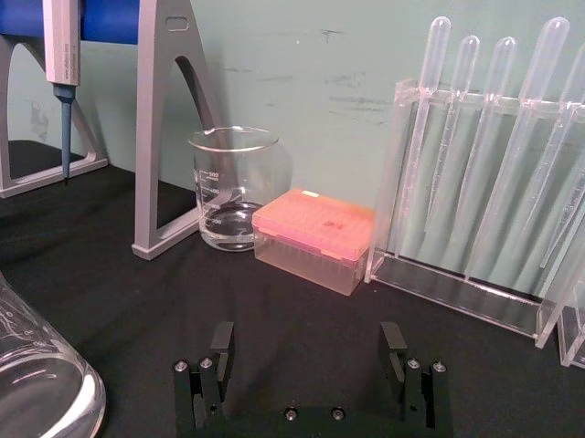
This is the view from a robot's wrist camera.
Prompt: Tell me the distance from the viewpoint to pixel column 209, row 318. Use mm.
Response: Approximately 305mm

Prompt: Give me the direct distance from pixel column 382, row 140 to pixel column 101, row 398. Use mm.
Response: Approximately 315mm

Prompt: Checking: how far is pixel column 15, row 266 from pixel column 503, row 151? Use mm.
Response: Approximately 474mm

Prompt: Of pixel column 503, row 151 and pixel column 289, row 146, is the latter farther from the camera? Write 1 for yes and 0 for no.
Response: 1

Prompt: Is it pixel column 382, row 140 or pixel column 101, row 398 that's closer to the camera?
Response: Pixel column 101, row 398

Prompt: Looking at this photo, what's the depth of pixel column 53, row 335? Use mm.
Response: Approximately 208mm

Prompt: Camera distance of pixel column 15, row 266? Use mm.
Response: Approximately 358mm

